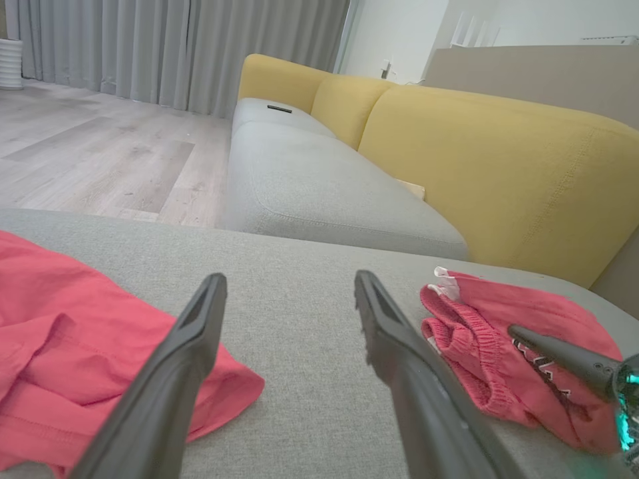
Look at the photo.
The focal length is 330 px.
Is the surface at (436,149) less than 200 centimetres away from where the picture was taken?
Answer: yes
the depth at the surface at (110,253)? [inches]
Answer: Depth: 12.7 inches.
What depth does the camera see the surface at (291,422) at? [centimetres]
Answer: It's 21.2 centimetres away.
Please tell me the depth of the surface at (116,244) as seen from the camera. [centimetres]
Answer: 34.3 centimetres, roughly.
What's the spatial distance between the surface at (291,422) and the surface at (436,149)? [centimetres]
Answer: Estimated: 106.7 centimetres.
